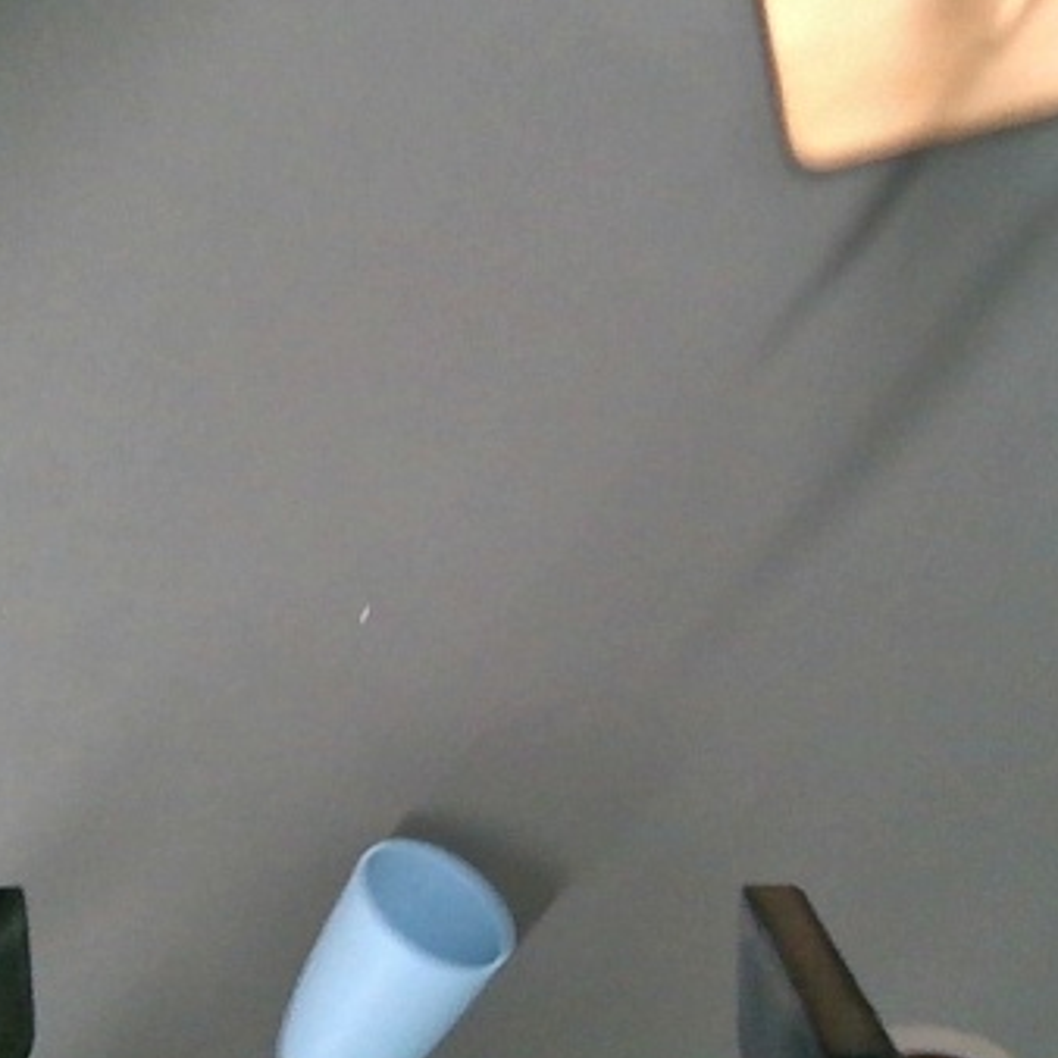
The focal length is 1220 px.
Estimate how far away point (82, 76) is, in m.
0.509
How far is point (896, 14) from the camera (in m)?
0.493
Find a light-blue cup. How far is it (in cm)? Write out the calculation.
Location: (352, 1028)
Endpoints: (319, 933), (450, 1031)
Size in pixels = √((450 − 319)² + (1031 − 933)²) = 164 px
True size ≈ 7.0 cm
Depth = focal length × true size ÷ size in pixels = 1220 × 7.0 ÷ 164 = 52.1 cm
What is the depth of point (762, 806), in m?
0.573
